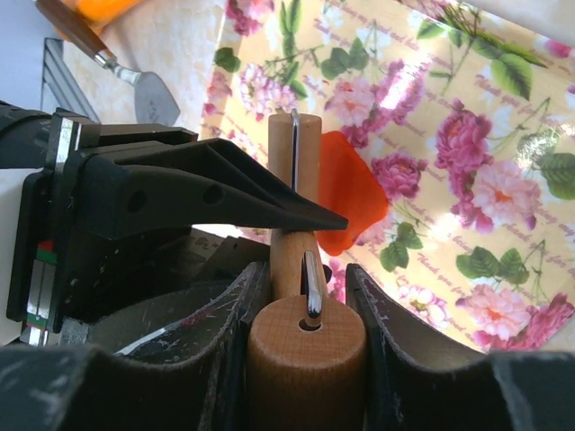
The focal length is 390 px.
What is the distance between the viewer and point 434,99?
20.6cm

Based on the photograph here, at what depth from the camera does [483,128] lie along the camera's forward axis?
191mm

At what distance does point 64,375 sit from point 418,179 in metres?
0.213

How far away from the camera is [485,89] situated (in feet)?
0.614

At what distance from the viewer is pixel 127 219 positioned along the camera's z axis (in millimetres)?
122

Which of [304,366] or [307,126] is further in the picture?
[307,126]

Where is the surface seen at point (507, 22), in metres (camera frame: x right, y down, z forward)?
(0.102, -0.090, 0.172)

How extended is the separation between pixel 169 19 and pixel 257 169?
0.877 ft

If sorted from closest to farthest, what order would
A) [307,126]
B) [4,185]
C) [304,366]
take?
[304,366], [4,185], [307,126]

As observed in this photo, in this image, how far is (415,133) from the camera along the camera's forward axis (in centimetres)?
21.8

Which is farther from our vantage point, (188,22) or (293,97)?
(188,22)

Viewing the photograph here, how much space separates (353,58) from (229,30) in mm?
123

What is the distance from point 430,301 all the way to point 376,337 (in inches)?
6.62

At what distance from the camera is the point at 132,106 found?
1.552ft

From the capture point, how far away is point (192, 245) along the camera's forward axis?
0.636ft

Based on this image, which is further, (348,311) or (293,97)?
(293,97)

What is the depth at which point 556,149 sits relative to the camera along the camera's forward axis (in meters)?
0.169

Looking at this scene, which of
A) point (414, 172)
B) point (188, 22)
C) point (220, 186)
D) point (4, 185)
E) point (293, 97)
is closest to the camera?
point (4, 185)

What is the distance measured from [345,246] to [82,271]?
165 millimetres

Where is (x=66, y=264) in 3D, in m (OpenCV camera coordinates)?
(-0.067, 0.015, 0.124)

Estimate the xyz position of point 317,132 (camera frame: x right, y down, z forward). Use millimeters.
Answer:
(16, -44, 206)

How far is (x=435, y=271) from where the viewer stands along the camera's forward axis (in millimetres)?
225

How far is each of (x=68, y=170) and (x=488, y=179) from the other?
7.23 inches
